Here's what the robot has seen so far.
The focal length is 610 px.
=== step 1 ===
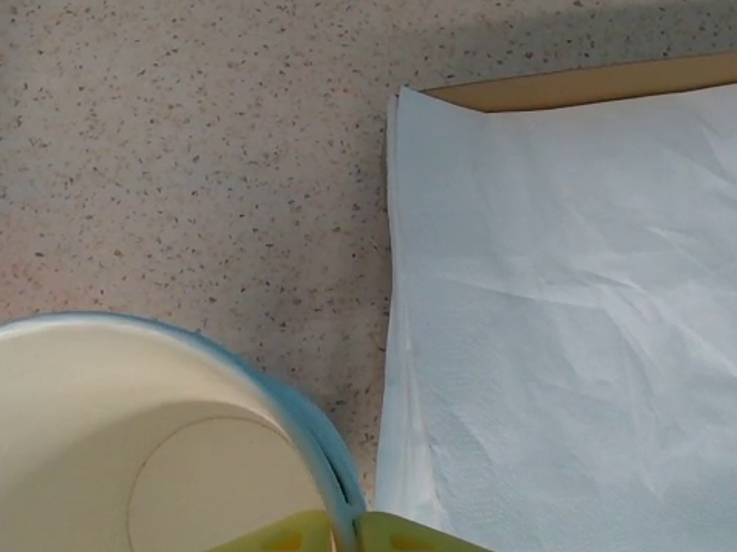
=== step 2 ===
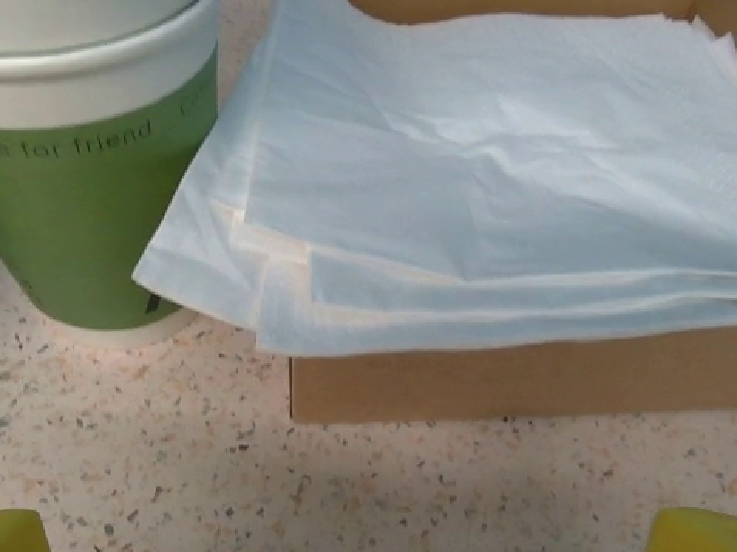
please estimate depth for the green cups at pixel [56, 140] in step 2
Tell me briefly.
Estimated at 127 millimetres.
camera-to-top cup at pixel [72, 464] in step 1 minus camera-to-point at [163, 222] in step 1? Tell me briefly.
-170 millimetres.
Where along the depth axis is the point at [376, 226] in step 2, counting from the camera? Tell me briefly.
About 154 millimetres.
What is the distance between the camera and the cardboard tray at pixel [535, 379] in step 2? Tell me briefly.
Somewhere near 173 millimetres.
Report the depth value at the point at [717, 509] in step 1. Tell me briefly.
About 228 millimetres from the camera.
